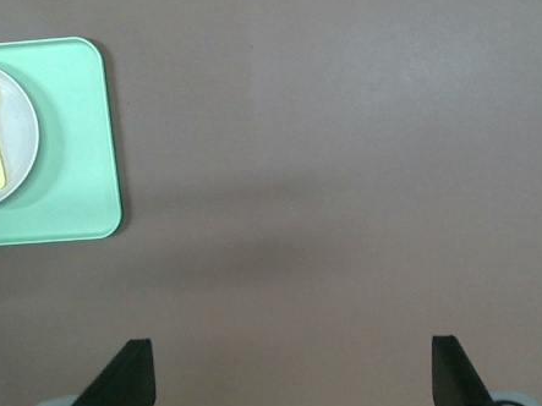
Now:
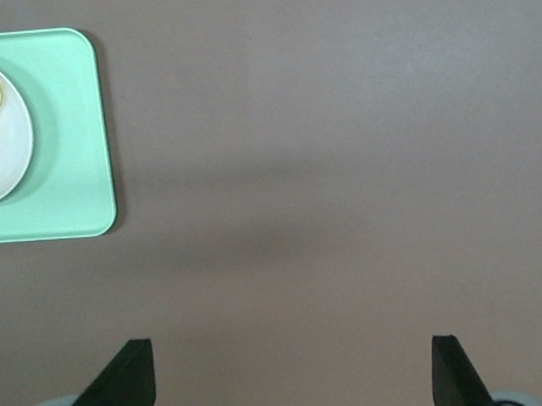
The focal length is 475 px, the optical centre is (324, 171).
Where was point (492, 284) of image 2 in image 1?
[488, 285]
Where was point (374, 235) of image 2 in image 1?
[373, 237]
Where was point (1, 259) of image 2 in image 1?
[7, 263]
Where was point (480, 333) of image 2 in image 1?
[477, 334]
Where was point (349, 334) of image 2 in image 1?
[348, 336]
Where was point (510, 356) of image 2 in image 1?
[508, 357]
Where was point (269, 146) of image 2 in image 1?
[271, 150]
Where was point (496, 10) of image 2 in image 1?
[488, 19]
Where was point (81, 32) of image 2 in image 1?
[90, 41]
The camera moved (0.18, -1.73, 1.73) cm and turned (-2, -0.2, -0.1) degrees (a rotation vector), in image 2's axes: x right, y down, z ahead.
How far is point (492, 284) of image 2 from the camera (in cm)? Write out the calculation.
Match in image 1: (488, 285)
Lens distortion: small
With the camera's turn undone = (488, 285) rotated by (2, 0.2, 0.1) degrees = (488, 268)
Disparity in y = 268 − 284 = -16 px
Pixels from centre = 268 − 171 = 97 px
Depth = (focal length × move down − pixels from centre × move ahead) / disparity = (475 × (-1.73) − 97 × 1.73) / (-16) = (-821.75 − 167.81) / (-16) = -989.56 / (-16) = 61.8 cm
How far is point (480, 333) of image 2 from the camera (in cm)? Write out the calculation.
Match in image 1: (477, 334)
Lens distortion: small
With the camera's turn undone = (477, 334) rotated by (2, 0.2, 0.1) degrees = (477, 316)
Disparity in y = 316 − 333 = -17 px
Pixels from centre = 316 − 171 = 145 px
Depth = (focal length × move down − pixels from centre × move ahead) / disparity = (475 × (-1.73) − 145 × 1.73) / (-17) = (-821.75 − 250.85) / (-17) = -1072.6 / (-17) = 63.1 cm
